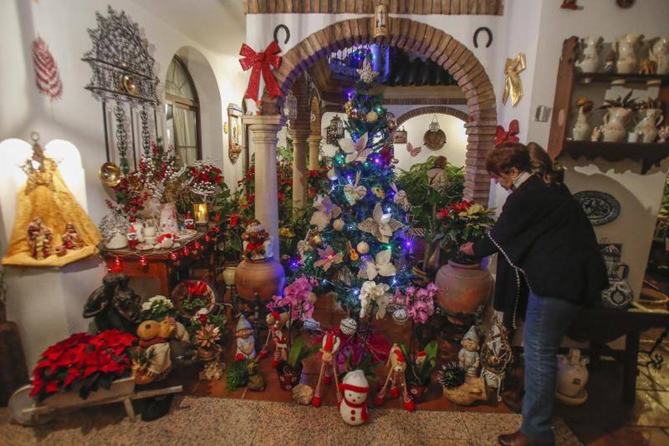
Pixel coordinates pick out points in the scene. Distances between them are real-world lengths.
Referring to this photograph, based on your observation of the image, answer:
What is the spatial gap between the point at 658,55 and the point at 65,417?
465 centimetres

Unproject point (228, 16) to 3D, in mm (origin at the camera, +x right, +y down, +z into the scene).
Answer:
(-1207, -2338, 3949)

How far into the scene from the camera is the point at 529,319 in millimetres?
1974

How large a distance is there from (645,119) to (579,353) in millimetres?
1707

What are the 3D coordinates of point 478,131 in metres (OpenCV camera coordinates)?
(1.37, -0.87, 3.31)

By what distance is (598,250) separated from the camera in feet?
6.23

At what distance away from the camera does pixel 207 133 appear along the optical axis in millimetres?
5840

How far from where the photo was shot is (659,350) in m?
3.22

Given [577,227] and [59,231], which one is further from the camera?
[59,231]

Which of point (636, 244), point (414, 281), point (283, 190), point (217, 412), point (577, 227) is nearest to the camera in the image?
point (577, 227)

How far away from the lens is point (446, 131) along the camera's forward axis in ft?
31.8

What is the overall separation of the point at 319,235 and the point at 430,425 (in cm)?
158

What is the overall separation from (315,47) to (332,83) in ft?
13.6

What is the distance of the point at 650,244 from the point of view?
2818 mm

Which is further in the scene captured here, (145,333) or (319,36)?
(319,36)

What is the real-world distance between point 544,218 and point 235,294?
3169 mm

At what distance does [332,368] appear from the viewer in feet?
8.72

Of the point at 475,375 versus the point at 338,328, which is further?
the point at 338,328

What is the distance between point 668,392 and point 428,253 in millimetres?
2238

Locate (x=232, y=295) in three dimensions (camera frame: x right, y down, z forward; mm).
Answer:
(-1113, 786, 3803)

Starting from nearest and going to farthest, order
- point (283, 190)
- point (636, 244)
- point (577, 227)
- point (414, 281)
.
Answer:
point (577, 227)
point (636, 244)
point (414, 281)
point (283, 190)

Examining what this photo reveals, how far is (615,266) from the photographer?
2574mm

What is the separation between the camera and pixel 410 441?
2127 millimetres
